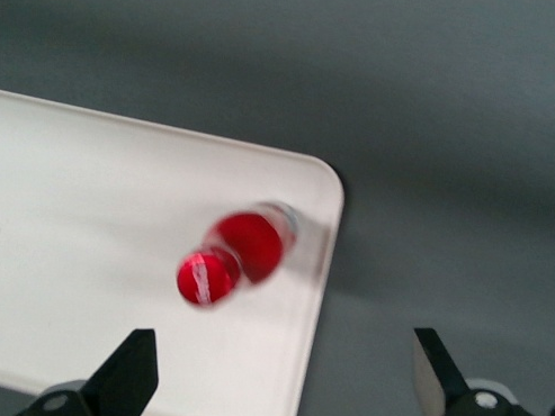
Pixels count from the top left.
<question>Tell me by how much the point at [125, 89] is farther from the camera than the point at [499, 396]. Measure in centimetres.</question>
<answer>30.2 centimeters.</answer>
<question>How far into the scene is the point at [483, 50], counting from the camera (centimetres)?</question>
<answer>35.4 centimeters.</answer>
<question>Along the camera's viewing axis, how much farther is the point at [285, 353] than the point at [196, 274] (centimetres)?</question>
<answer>15.6 centimeters.</answer>
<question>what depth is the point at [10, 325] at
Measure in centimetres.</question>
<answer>42.4 centimeters.</answer>
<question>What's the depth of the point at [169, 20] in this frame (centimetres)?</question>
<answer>38.6 centimeters.</answer>
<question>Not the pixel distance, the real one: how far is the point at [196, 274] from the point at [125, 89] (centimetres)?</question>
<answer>23.2 centimeters.</answer>
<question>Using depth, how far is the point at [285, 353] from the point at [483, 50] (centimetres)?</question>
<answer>31.8 centimeters.</answer>
